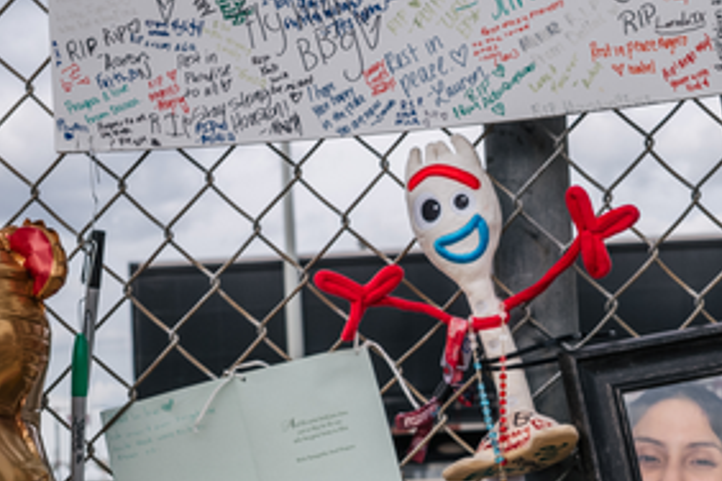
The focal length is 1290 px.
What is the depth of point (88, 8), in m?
1.035
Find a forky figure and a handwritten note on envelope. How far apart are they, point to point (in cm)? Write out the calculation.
Forky figure: pixel (469, 264), depth ≈ 98.4 cm
Handwritten note on envelope: pixel (257, 477), depth ≈ 102.3 cm
Difference across the image ≈ 23.6 cm
Depth difference = 102.3 - 98.4 = 3.9 cm
Distance = √(difference across the image² + depth difference²) = √(23.6² + 3.9²) = 23.9 cm
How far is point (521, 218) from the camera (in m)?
1.031
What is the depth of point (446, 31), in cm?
101.3
